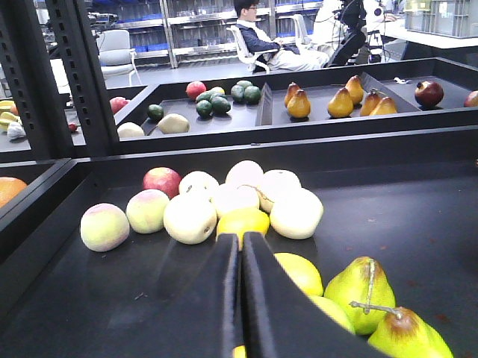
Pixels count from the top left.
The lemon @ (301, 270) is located 0.341 m from the end effector's fingertips.
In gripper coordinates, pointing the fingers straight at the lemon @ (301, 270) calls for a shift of 0.078 m right and 0.201 m down.
